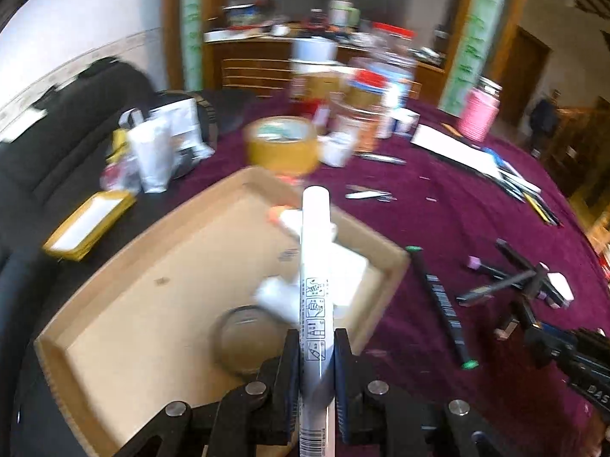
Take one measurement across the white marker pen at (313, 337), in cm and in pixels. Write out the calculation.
Real size ~ 1.4 cm
Edge pixels: (300, 337), (333, 337)
Apparent size = 333 - 300 = 33 px
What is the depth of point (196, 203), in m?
0.25
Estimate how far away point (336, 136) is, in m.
0.37
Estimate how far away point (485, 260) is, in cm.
30.6
